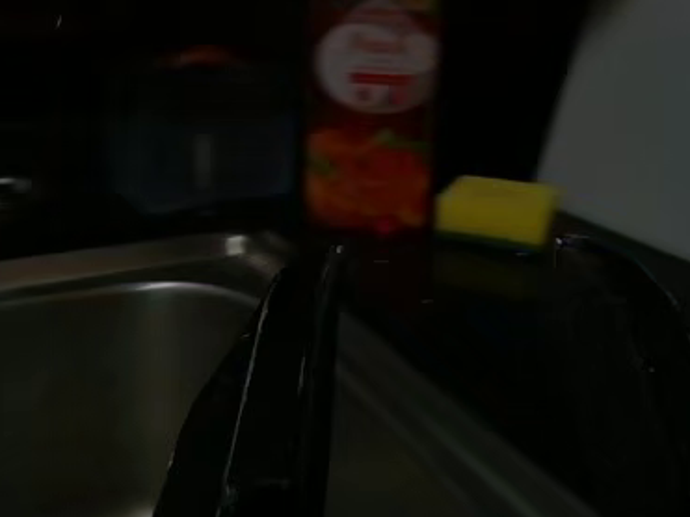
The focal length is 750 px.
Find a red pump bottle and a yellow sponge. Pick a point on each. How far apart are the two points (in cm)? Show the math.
Red pump bottle: at (376, 90), depth ≈ 48.8 cm
Yellow sponge: at (493, 211), depth ≈ 50.2 cm
Gap across the image ≈ 11.1 cm
Depth gap = 50.2 - 48.8 = 1.4 cm
Distance = sqrt(gap across the image^2 + depth gap^2) = sqrt(11.1^2 + 1.4^2) = 11.2 cm
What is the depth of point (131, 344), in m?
0.48
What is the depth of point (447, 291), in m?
0.44
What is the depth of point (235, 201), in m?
0.56
